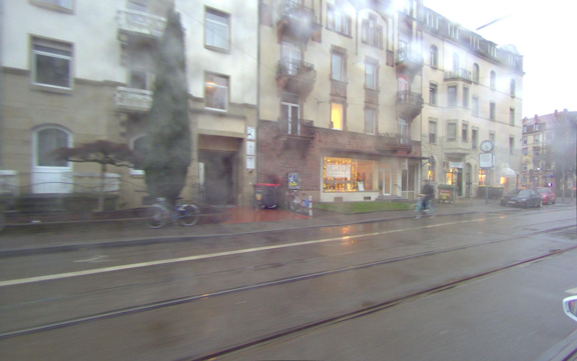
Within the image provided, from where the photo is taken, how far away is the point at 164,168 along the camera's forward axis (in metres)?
10.3

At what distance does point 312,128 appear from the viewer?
65.7 feet

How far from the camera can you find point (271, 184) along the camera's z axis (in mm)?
15588

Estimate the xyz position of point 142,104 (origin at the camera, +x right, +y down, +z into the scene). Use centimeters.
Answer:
(-683, -345, 1366)

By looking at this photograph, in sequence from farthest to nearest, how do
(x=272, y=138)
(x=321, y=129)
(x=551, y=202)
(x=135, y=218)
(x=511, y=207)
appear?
(x=551, y=202) > (x=511, y=207) > (x=321, y=129) > (x=272, y=138) > (x=135, y=218)

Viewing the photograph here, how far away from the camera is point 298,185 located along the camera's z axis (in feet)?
64.0

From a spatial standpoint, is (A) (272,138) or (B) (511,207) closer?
(A) (272,138)

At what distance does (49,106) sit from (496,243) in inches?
684

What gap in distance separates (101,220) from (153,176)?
2.05 m

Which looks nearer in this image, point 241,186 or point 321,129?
point 241,186

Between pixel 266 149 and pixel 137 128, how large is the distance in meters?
7.30

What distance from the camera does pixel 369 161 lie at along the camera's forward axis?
2660cm

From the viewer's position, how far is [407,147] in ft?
82.0

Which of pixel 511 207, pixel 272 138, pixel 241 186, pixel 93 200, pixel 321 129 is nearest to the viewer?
pixel 93 200

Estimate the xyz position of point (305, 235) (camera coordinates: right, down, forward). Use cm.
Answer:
(68, 239, 1410)

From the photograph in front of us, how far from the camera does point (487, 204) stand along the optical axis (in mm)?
22486

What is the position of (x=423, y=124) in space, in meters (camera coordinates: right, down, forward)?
(12.23, -5.16, 27.27)

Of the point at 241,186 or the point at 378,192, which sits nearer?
the point at 241,186

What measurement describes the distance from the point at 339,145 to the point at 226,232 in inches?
568

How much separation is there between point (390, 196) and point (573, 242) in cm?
1625

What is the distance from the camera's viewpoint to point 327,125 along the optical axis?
21.2m

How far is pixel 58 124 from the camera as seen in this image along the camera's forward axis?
43.5 ft

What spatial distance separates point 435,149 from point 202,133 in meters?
22.3
